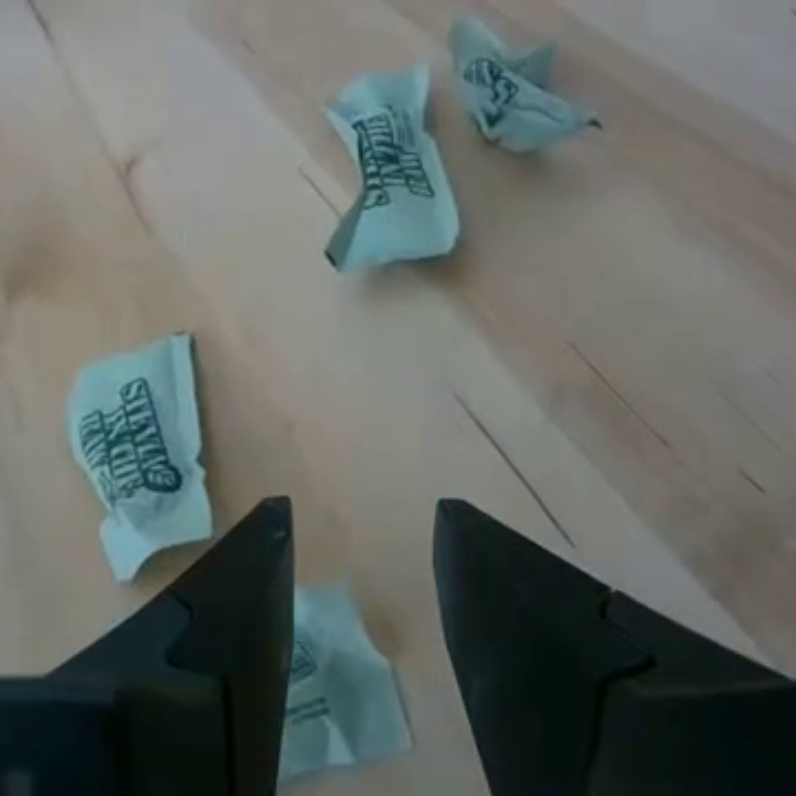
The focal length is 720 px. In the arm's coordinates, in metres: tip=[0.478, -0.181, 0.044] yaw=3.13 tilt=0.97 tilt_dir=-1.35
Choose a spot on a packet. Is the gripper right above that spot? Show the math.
Packet: at (334, 690)
Where the gripper would land: (400, 578)
Offset right in the image: about -0.013 m
Offset up in the image: about -0.018 m
Image right, in the arm's axes = (cos(yaw), sin(yaw)) = (cos(3.13), sin(3.13)) = (-1.000, 0.012)
Image up, in the arm's axes = (-sin(yaw), cos(yaw)) = (-0.012, -1.000)
Move = offset right * image right + offset up * image up = -0.013 * (-1.000, 0.012) + (-0.018) * (-0.012, -1.000) = (0.013, 0.018) m
Goal = tip + move = (0.478, -0.181) + (0.013, 0.018) = (0.491, -0.163) m
Length of the move = sqrt(0.013^2 + 0.018^2) = 0.022 m
Lined up (within 0.02 m)? 0.022 >= 0.02, so no
